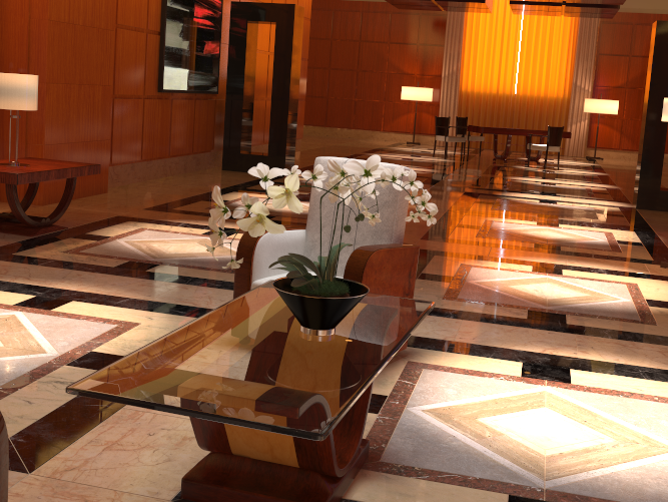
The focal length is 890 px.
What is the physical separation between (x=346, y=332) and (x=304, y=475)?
51 centimetres

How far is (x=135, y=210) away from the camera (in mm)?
8719

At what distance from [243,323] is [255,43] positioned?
35.1 ft

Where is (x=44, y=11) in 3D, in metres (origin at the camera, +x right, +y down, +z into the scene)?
(-2.75, -2.27, 8.27)

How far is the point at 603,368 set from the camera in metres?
4.61

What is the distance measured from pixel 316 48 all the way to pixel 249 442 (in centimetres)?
2232

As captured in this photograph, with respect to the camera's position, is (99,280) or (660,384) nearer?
(660,384)

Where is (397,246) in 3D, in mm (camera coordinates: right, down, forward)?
(306, -21, 4321)

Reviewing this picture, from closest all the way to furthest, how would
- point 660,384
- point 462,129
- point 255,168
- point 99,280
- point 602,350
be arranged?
point 255,168, point 660,384, point 602,350, point 99,280, point 462,129

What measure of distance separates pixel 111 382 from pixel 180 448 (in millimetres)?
888

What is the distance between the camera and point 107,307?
5086 mm

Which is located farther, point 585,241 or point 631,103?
point 631,103

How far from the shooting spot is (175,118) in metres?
11.8

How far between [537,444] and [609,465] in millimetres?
281

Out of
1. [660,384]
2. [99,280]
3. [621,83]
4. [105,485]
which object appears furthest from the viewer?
[621,83]

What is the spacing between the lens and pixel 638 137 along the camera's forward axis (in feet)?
74.5

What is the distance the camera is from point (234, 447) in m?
2.90

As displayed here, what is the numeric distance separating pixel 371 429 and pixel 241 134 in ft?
32.7

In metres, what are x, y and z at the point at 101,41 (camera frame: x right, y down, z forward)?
(-2.48, -2.23, 9.31)

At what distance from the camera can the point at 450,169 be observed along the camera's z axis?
16216 mm

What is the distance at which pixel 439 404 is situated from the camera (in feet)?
12.8

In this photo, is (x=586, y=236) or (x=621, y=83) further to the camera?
(x=621, y=83)

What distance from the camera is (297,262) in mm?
3138
